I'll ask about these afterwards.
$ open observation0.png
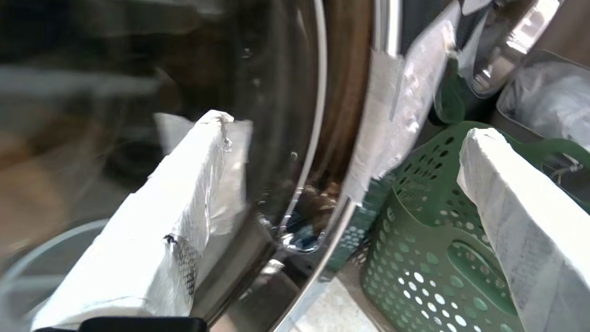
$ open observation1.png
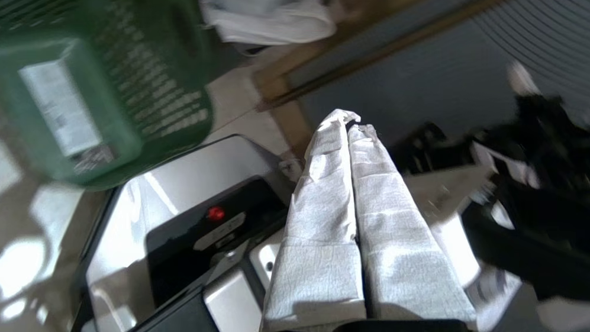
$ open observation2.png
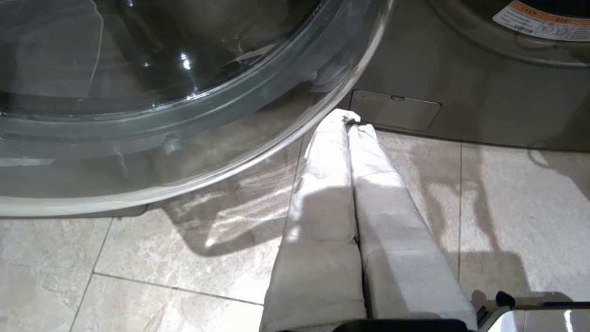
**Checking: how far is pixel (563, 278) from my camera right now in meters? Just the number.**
0.706

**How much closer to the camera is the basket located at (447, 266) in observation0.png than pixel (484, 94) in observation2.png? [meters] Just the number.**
0.212

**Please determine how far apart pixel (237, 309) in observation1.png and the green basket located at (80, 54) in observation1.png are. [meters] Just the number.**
0.710

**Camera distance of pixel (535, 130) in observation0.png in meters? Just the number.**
0.663

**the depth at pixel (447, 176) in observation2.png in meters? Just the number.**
0.791

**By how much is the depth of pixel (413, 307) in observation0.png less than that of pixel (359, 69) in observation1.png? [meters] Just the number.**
0.379

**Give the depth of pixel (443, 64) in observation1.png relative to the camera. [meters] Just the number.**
0.756

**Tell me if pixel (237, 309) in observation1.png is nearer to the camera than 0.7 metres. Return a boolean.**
True

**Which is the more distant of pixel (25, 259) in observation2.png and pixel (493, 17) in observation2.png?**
pixel (25, 259) in observation2.png

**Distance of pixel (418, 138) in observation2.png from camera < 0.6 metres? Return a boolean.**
False

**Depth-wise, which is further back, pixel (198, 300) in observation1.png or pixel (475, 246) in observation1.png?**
pixel (198, 300) in observation1.png

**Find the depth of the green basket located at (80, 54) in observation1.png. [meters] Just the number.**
0.853

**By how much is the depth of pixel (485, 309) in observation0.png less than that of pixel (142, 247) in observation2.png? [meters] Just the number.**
0.361

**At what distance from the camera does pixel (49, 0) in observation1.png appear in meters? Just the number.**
0.710

